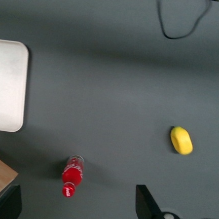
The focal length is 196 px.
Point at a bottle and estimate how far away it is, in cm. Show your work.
Pixel: (72, 175)
Opposite edges: (61, 175), (82, 177)
Size in pixels = √((82 - 61)² + (177 - 175)²) = 21 px
Physical size ≈ 5.2 cm
Distance from the camera = focal length × physical size / size in pixels = 196 × 5.2 / 21 = 48.5 cm
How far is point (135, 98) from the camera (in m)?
0.591
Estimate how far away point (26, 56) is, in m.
0.577
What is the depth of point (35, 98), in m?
0.597
